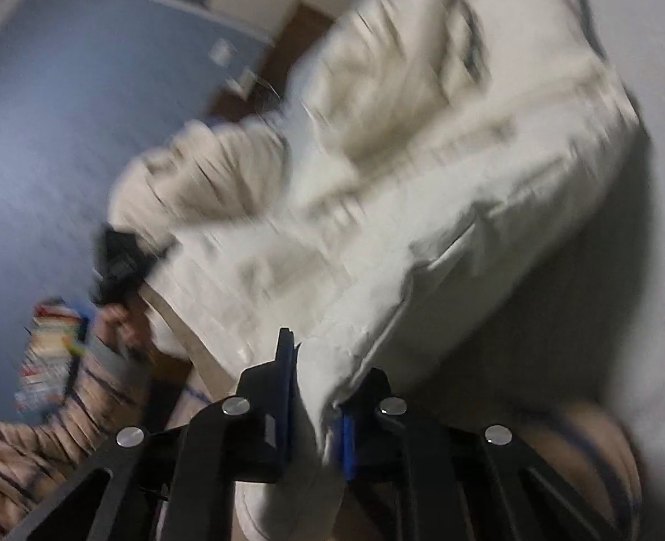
Q1. camera to point 298,510 distance pls
Report lengths in meters. Just the number.
A1. 0.08

Q2. Report the depth value at point 49,269. Report lengths in meters. Just the number.
A2. 1.29

Q3. Okay, how far behind point 129,295 does point 227,59 sit? Report lengths in meters. Just the number.
A3. 1.25

Q4. Tell me the distance from the camera to point 109,23. Report lengths in meters. Just the number.
A4. 1.32

Q5. What's the z-distance of point 180,32 from the camera? Report lengths in meters. Just the number.
A5. 1.54

Q6. So how far is point 227,59 from point 230,152? Report lengths in meters. Just the number.
A6. 1.17

